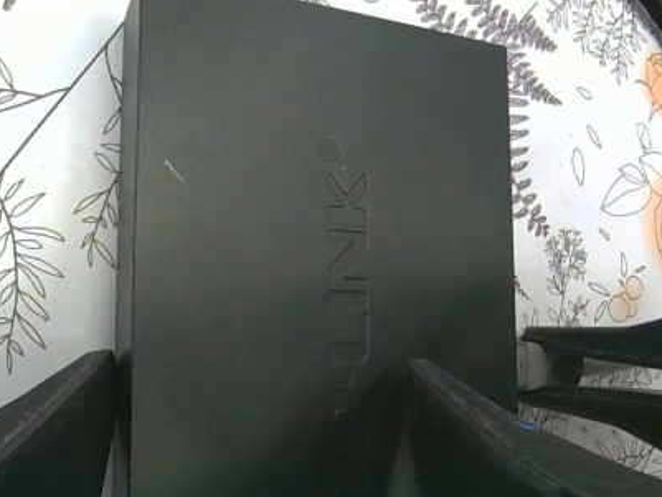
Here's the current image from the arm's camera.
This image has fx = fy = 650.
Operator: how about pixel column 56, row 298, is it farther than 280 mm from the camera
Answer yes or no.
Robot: No.
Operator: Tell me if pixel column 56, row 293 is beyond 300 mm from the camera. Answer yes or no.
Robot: No.
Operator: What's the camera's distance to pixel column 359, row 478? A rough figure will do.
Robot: Depth: 144 mm.
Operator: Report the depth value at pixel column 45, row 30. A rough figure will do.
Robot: I'd estimate 157 mm.
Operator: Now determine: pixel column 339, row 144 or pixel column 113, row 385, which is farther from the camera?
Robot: Farther: pixel column 339, row 144
